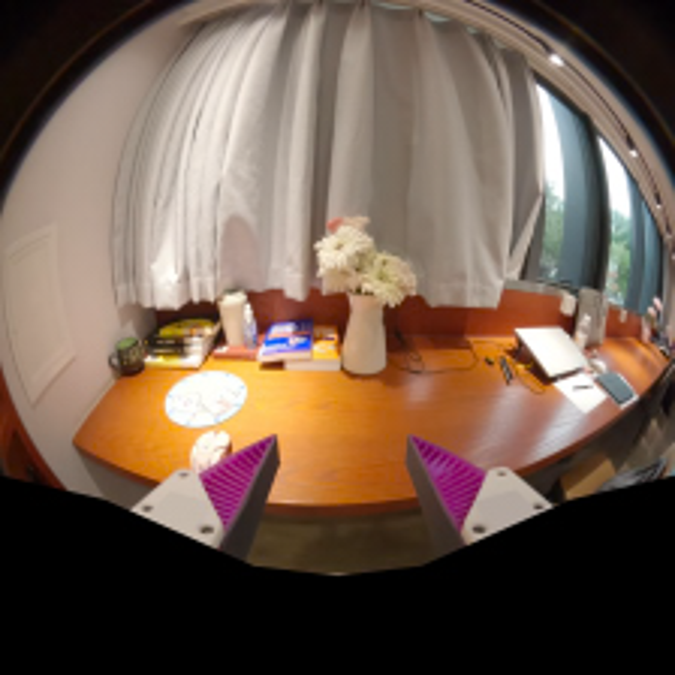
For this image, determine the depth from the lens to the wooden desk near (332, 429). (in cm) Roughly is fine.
51 cm or so.
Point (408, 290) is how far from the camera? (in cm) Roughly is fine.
It's 56 cm away.
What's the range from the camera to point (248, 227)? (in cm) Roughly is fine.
It's 62 cm away.
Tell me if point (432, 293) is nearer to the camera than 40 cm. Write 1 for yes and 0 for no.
0
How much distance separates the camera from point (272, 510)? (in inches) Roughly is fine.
It's roughly 14 in from the lens.
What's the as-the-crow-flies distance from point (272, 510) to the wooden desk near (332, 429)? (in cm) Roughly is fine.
Straight line: 21 cm.
